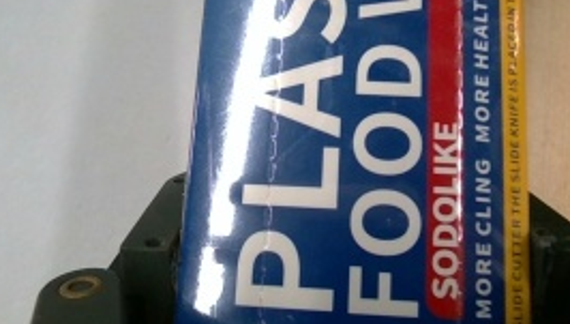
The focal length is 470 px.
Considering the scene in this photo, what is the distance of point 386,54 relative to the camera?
0.073 m

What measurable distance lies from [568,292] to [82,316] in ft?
0.234

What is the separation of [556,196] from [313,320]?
15.4 centimetres

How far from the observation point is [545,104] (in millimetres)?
192

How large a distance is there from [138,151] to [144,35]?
0.044 meters

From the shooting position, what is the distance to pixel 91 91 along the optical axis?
0.561ft

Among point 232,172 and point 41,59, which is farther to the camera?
point 41,59

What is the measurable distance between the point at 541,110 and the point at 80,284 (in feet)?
0.611

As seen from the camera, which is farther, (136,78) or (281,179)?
(136,78)

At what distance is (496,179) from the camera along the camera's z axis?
0.069m

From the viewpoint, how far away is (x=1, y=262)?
156mm

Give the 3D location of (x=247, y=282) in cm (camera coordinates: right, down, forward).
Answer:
(-0.5, 1.8, 6.7)

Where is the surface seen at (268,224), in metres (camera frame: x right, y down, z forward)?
(-0.002, 0.009, 0.069)

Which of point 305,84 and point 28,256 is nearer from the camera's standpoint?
point 305,84

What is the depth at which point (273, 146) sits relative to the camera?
7.2 centimetres

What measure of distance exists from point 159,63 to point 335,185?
12.4 cm

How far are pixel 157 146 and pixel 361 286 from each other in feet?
0.387

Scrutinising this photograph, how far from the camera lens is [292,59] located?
74mm

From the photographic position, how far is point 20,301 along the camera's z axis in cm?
15.3

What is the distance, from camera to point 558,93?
194mm

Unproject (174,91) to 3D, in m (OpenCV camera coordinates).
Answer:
(-0.040, -0.025, 0.172)
